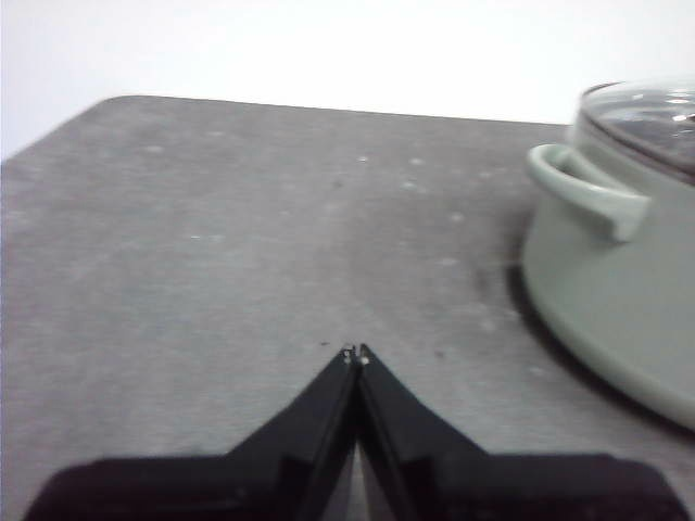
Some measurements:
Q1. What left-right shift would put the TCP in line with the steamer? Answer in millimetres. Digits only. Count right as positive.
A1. 133

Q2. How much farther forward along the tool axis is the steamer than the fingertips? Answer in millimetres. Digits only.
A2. 118

